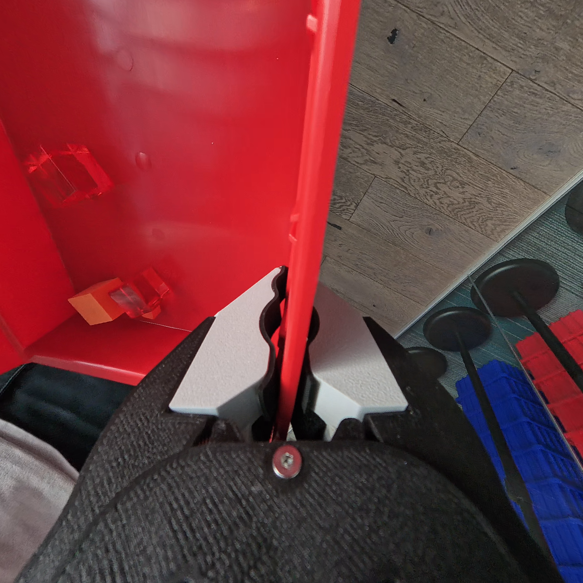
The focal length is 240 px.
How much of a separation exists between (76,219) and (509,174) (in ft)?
3.197

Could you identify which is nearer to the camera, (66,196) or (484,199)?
(66,196)

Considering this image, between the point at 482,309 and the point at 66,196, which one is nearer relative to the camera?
the point at 66,196

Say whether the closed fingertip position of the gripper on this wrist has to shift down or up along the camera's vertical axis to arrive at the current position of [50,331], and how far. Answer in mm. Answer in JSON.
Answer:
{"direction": "down", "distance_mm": 45}

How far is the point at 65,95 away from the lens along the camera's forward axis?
135 mm

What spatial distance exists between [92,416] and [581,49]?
114.9 centimetres

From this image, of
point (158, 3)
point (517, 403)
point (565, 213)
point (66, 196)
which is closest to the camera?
point (158, 3)

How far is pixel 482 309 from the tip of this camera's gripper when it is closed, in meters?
1.101

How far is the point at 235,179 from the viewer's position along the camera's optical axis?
0.147 meters

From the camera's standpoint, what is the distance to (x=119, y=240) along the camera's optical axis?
0.578 ft

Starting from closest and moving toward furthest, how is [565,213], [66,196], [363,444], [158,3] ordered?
[363,444]
[158,3]
[66,196]
[565,213]

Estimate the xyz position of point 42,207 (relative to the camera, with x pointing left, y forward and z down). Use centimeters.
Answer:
(17.1, 16.8, -5.7)

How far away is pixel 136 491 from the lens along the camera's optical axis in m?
0.046

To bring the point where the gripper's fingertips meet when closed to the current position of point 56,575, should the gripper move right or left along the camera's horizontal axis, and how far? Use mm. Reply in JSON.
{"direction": "left", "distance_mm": 35}

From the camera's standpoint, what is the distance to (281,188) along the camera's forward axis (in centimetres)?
14.5

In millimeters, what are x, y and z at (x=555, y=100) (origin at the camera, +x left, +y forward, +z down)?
(-640, 592, -464)

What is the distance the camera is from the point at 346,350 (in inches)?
3.19

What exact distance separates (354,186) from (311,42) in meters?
0.833

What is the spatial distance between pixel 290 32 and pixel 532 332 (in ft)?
4.309

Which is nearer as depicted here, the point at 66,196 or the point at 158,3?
the point at 158,3

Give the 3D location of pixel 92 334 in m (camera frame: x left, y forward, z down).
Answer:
(0.159, 0.196, 0.035)

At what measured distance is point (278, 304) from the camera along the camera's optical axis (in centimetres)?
10.8

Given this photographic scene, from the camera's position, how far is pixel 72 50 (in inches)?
4.91

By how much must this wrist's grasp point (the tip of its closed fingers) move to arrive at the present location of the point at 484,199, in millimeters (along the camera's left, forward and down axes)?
(-591, 593, -268)

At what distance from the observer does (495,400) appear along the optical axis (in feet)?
3.339

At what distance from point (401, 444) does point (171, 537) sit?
48mm

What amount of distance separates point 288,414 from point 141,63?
0.179m
